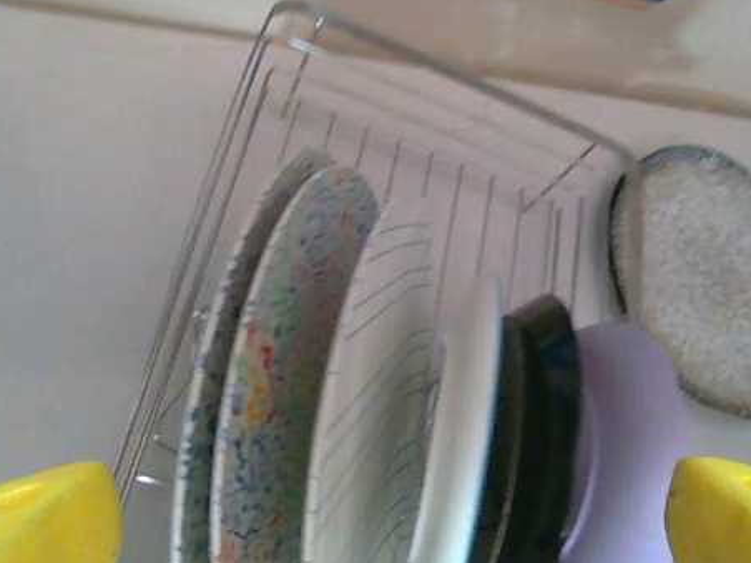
The straight-line distance between the gripper tips and the small white plate located at (459, 442) is 0.210 meters.
